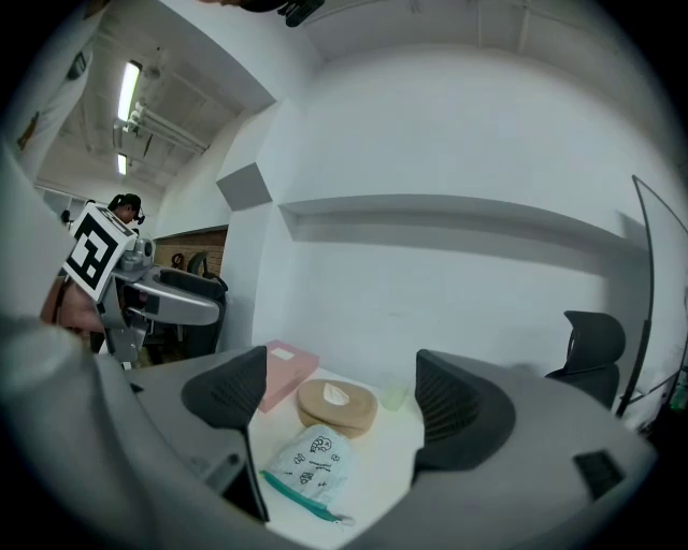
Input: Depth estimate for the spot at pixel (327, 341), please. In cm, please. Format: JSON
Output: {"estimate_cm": 72.9}
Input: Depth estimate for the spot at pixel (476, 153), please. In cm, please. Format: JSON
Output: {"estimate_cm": 40.5}
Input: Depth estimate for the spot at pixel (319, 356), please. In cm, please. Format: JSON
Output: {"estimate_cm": 73.7}
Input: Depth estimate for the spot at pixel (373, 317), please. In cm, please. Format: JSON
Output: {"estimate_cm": 65.8}
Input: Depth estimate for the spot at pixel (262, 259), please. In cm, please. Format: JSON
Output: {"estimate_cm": 70.4}
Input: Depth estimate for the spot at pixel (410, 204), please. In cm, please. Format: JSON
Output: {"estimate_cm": 56.3}
